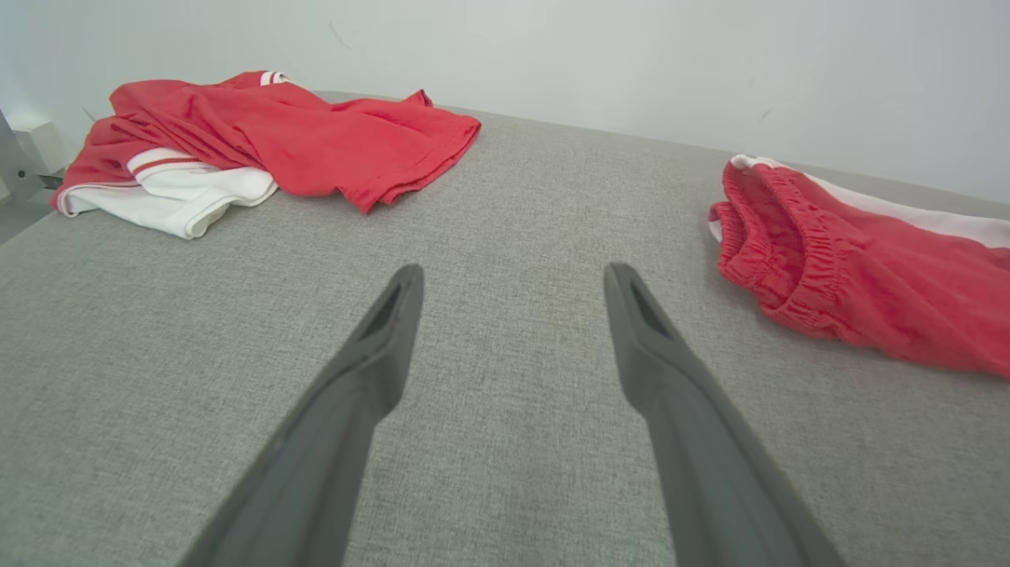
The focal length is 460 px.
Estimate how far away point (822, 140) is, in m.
0.599
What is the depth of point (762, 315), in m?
0.253
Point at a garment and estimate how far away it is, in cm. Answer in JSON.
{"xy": [195, 149], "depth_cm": 29.8}
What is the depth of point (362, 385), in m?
0.075
